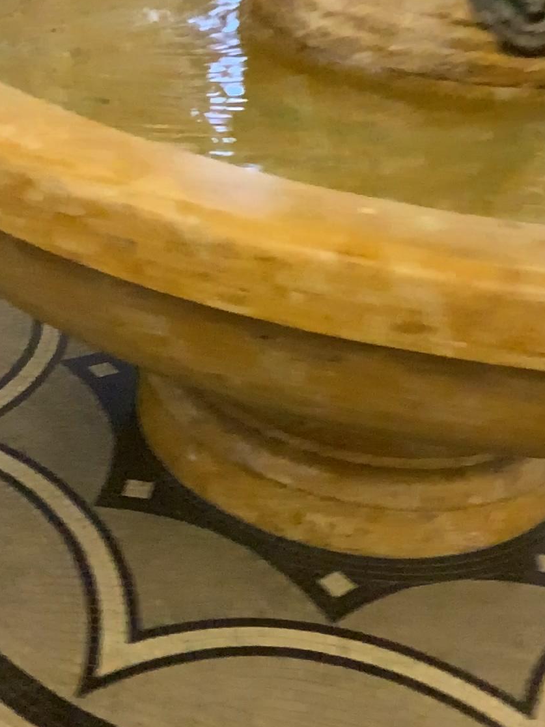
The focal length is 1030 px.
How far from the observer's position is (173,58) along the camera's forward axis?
166cm

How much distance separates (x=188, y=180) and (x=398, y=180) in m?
0.64

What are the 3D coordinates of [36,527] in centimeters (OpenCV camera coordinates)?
(-39, 27, 170)

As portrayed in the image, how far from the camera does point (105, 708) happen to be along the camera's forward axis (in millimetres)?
1404

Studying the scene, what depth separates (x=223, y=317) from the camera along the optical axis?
3.32ft

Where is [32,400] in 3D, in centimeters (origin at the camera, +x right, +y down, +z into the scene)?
(-47, 7, 201)

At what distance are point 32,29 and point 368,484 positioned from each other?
92 cm

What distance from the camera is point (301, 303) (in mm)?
933

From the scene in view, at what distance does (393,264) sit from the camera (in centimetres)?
91

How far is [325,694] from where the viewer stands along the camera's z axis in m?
1.49

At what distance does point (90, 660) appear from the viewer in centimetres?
147

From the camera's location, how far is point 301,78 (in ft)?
5.24

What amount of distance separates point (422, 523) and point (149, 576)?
47cm

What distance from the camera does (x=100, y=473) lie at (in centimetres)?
184

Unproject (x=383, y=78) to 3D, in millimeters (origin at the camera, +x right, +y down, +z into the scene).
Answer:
(157, -403, 1498)

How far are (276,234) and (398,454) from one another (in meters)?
0.75
